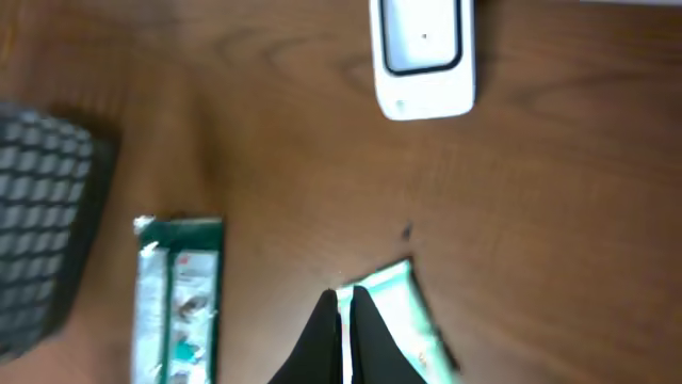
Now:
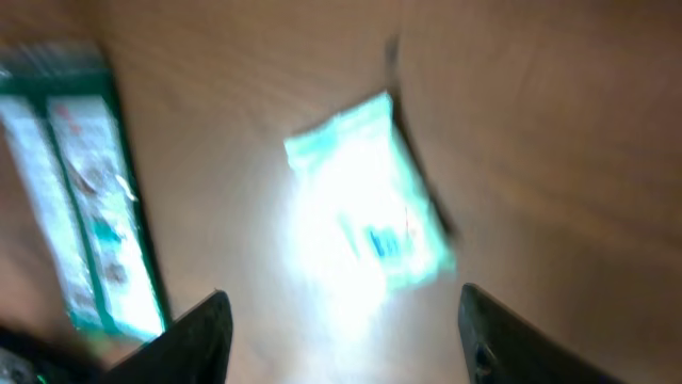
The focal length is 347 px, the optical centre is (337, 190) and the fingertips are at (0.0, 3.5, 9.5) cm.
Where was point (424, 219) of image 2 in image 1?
[434, 352]
